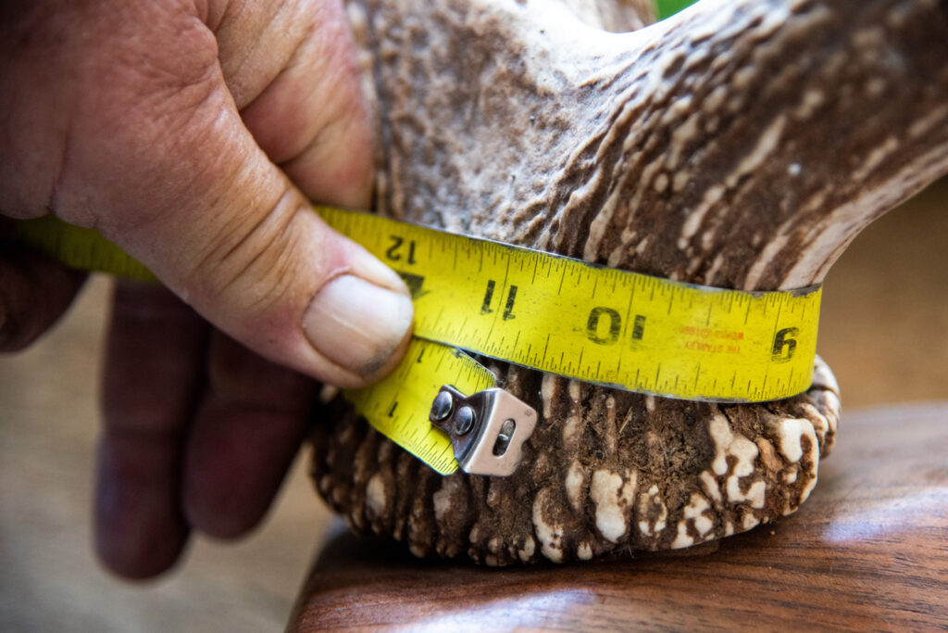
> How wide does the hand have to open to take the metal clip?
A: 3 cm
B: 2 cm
B
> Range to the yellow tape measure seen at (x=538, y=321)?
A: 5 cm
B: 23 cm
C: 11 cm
B
